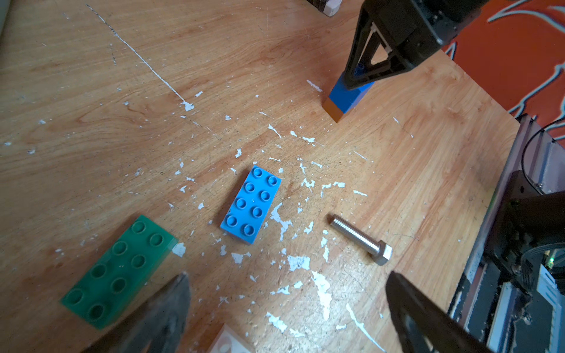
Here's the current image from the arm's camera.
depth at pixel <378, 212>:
23.9 cm
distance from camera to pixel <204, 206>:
18.8 cm
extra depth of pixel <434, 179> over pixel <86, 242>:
13.2 cm
